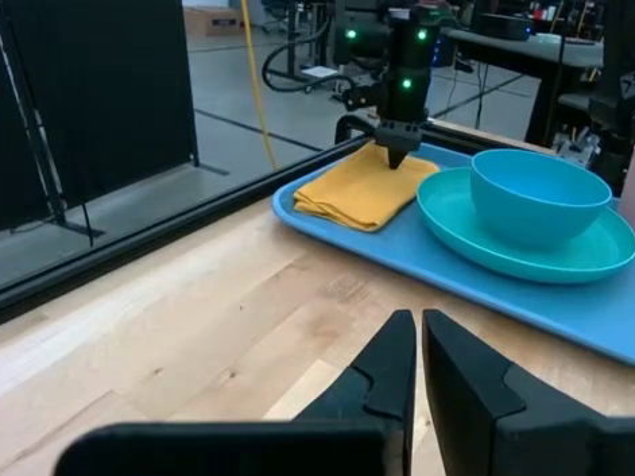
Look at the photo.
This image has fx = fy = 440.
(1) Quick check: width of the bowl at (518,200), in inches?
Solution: 4.8
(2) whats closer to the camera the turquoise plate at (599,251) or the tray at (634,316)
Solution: tray
